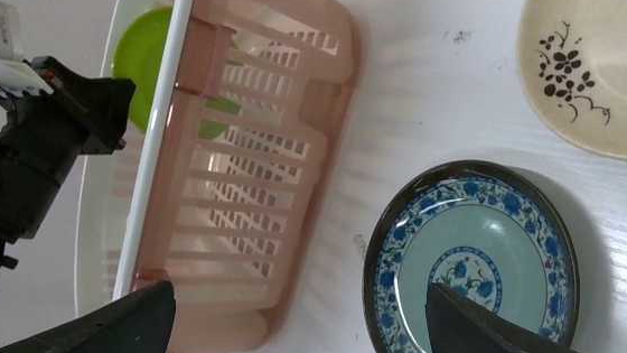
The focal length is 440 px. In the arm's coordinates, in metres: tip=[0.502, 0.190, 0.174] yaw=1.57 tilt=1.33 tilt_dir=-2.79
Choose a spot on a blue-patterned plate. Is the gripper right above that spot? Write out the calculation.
Blue-patterned plate: pixel (468, 226)
Spot straight below the gripper: (530, 315)
Offset right in the picture: about -0.031 m
Offset up in the picture: about 0.056 m
Picture right, in the arm's axes = (cos(yaw), sin(yaw)) = (cos(1.57), sin(1.57)) = (0.001, 1.000)
Picture up, in the arm's axes = (-sin(yaw), cos(yaw)) = (-1.000, 0.001)
Move = offset right * picture right + offset up * picture up = -0.031 * (0.001, 1.000) + 0.056 * (-1.000, 0.001) = (-0.056, -0.031) m
Goal = tip + move = (0.502, 0.190) + (-0.056, -0.031) = (0.446, 0.159) m
Length of the move = sqrt((-0.056)^2 + (-0.031)^2) = 0.064 m
Lined up (within 0.02 m)? 0.064 >= 0.02, so no
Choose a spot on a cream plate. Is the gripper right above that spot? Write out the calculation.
Cream plate: pixel (590, 46)
Spot straight below the gripper: (530, 315)
Offset right in the picture: about 0.053 m
Offset up in the picture: about 0.131 m
Picture right, in the arm's axes = (cos(yaw), sin(yaw)) = (cos(1.57), sin(1.57)) = (0.001, 1.000)
Picture up, in the arm's axes = (-sin(yaw), cos(yaw)) = (-1.000, 0.001)
Move = offset right * picture right + offset up * picture up = 0.053 * (0.001, 1.000) + 0.131 * (-1.000, 0.001) = (-0.131, 0.053) m
Goal = tip + move = (0.502, 0.190) + (-0.131, 0.053) = (0.371, 0.243) m
Length of the move = sqrt((-0.131)^2 + 0.053^2) = 0.141 m
Lined up (within 0.02 m)? 0.141 >= 0.02, so no
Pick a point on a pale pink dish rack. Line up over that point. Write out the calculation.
Pale pink dish rack: pixel (222, 208)
Spot straight below the gripper: (530, 315)
Offset right in the picture: about -0.181 m
Offset up in the picture: about 0.090 m
Picture right, in the arm's axes = (cos(yaw), sin(yaw)) = (cos(1.57), sin(1.57)) = (0.001, 1.000)
Picture up, in the arm's axes = (-sin(yaw), cos(yaw)) = (-1.000, 0.001)
Move = offset right * picture right + offset up * picture up = -0.181 * (0.001, 1.000) + 0.090 * (-1.000, 0.001) = (-0.090, -0.181) m
Goal = tip + move = (0.502, 0.190) + (-0.090, -0.181) = (0.412, 0.009) m
Length of the move = sqrt((-0.090)^2 + (-0.181)^2) = 0.202 m
Lined up already (within 0.02 m)? 0.202 >= 0.02, so no
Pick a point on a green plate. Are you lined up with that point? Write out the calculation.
Green plate: pixel (140, 47)
Spot straight below the gripper: (530, 315)
Offset right in the picture: about -0.311 m
Offset up in the picture: about 0.302 m
Picture right, in the arm's axes = (cos(yaw), sin(yaw)) = (cos(1.57), sin(1.57)) = (0.001, 1.000)
Picture up, in the arm's axes = (-sin(yaw), cos(yaw)) = (-1.000, 0.001)
Move = offset right * picture right + offset up * picture up = -0.311 * (0.001, 1.000) + 0.302 * (-1.000, 0.001) = (-0.302, -0.311) m
Goal = tip + move = (0.502, 0.190) + (-0.302, -0.311) = (0.200, -0.121) m
Length of the move = sqrt((-0.302)^2 + (-0.311)^2) = 0.434 m
Lined up (within 0.02 m)? 0.434 >= 0.02, so no
